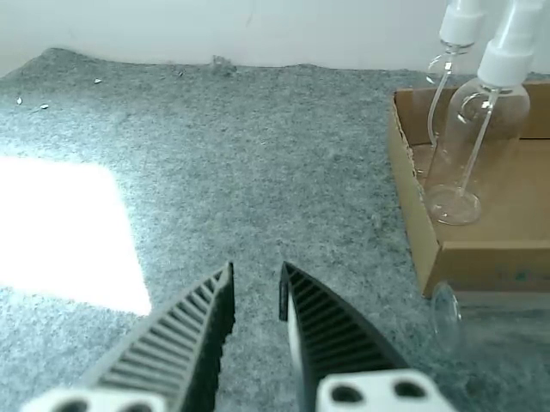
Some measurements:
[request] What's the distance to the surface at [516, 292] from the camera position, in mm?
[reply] 219 millimetres
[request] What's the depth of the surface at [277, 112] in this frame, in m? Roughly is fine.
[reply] 0.40 metres
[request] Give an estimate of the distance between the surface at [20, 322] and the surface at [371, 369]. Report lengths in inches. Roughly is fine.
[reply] 10 inches
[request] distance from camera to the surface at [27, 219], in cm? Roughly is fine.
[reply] 33 centimetres
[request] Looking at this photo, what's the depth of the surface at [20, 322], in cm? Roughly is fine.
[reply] 26 centimetres
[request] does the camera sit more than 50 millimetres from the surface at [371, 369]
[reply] yes
